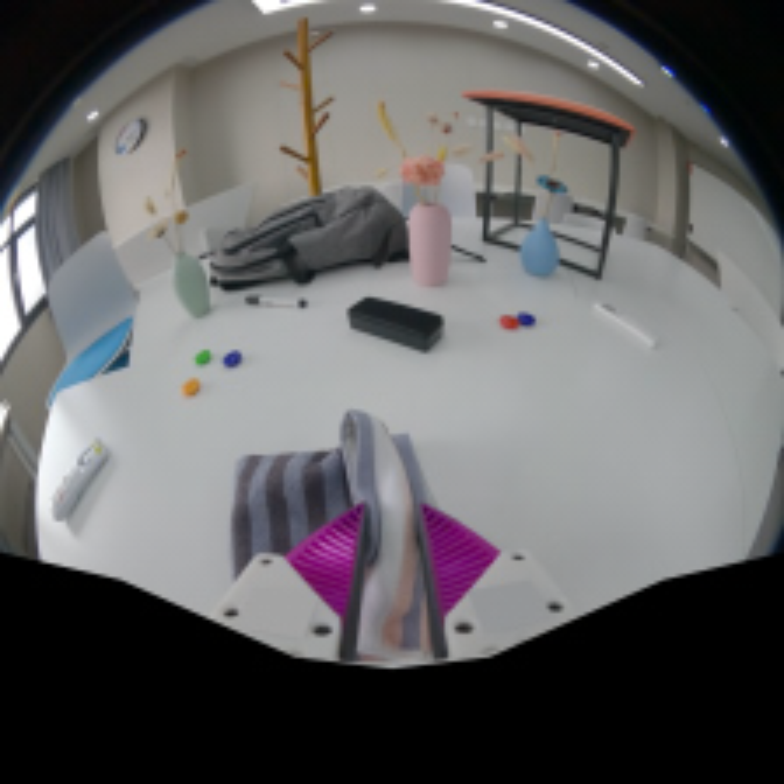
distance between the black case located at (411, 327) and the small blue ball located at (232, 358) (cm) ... 25.3
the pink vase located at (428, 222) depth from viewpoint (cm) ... 45.4
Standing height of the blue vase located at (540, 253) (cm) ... 11.1
